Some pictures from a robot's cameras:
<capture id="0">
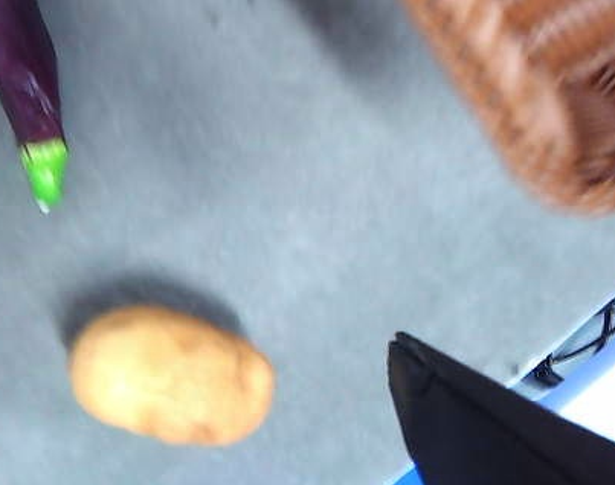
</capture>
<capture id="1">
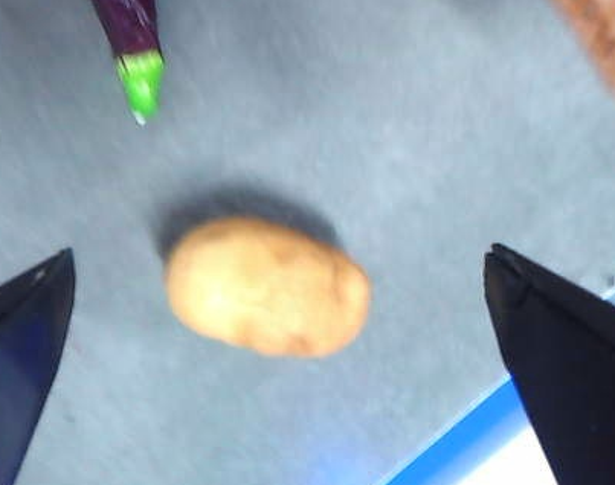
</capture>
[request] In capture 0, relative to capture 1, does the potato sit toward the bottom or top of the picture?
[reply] Bottom
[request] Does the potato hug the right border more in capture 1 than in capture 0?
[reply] Yes
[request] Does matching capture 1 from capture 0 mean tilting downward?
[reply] Yes
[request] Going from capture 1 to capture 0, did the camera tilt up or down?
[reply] Up
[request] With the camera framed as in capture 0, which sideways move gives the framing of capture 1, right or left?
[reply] Left
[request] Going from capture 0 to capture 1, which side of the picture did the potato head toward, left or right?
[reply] Right
